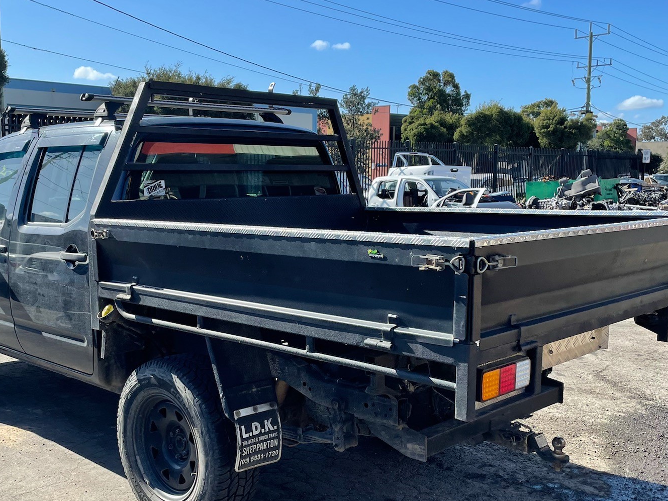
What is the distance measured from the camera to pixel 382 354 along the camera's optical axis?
3.09m

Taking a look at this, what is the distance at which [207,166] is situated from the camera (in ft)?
15.7

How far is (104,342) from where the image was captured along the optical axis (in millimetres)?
4093

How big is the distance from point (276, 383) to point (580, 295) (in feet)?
4.76

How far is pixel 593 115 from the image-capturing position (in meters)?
60.7

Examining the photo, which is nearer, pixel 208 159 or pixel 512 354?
pixel 512 354

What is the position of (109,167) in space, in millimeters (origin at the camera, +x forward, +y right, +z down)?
(4201, -1270, -469)

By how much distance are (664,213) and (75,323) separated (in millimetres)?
3413

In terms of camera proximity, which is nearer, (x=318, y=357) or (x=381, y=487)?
(x=318, y=357)

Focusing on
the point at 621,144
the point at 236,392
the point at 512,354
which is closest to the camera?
the point at 512,354

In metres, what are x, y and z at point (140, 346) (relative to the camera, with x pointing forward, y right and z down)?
(4.18, -1.09, 0.55)

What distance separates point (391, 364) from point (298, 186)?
2.49 meters

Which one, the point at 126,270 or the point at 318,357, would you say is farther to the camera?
the point at 126,270

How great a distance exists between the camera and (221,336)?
3.42 meters

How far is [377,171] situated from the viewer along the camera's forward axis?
27152mm

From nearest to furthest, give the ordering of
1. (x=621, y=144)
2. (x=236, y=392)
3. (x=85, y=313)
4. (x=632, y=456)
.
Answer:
(x=236, y=392)
(x=85, y=313)
(x=632, y=456)
(x=621, y=144)

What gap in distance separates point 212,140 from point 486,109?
3769 cm

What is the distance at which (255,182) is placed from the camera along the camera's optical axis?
5054 millimetres

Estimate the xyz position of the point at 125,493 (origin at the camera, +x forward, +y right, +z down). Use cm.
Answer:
(432, -123, 144)

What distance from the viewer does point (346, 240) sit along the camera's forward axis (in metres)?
2.90

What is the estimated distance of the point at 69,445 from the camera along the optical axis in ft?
16.6

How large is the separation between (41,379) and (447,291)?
5106 mm

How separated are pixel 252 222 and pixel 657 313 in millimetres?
2444
